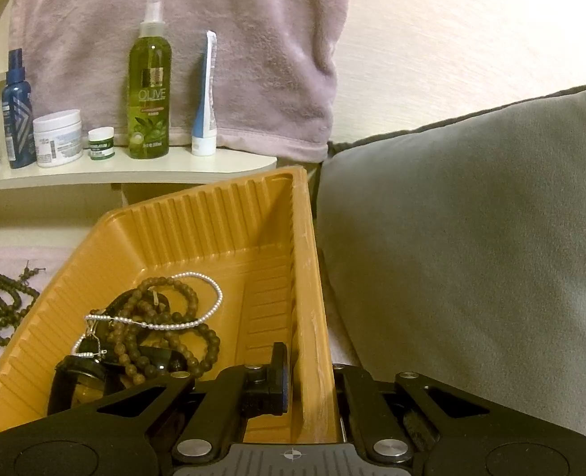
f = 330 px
Need the closer of the surface at 37,203 and the surface at 199,175 to the camera. The surface at 199,175
Find the depth of the surface at 464,263. 17.9 centimetres
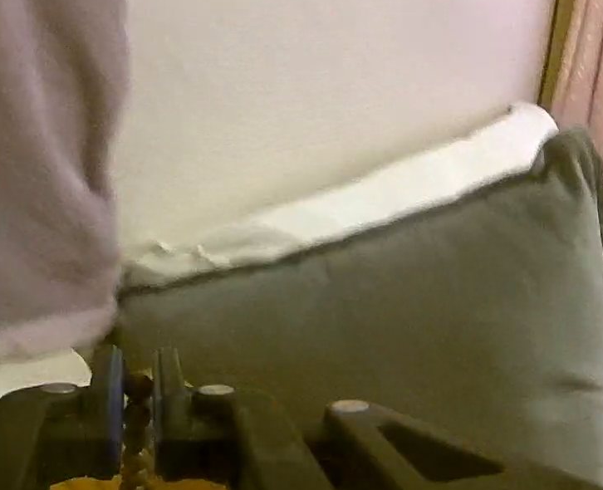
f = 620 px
Need the closer of the surface at 466,46 and the surface at 62,75 to the camera. The surface at 62,75
Find the depth of the surface at 468,306. 38.0 centimetres
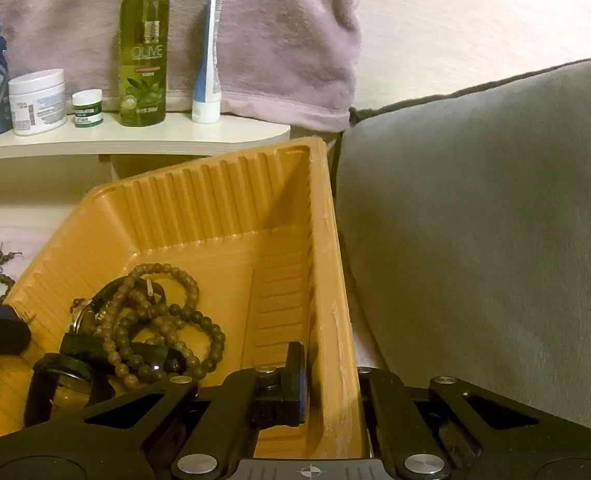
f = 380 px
Need the closer of the surface at 304,205 and the surface at 72,179 to the camera. The surface at 304,205
Find the depth of the surface at 451,110. 24.6 centimetres
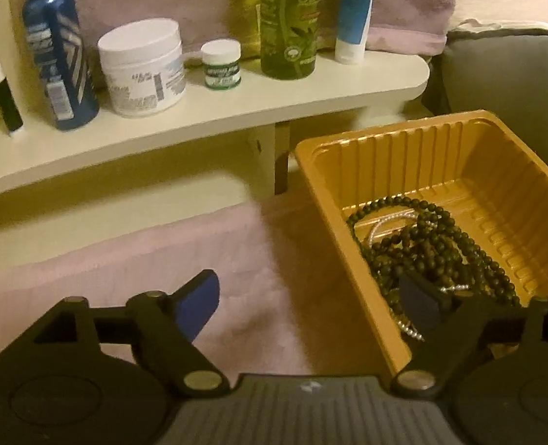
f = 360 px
Need the closer of the surface at 405,262 and the surface at 71,217 to the camera. The surface at 405,262
Find the depth of the surface at 91,224. 31.7 centimetres
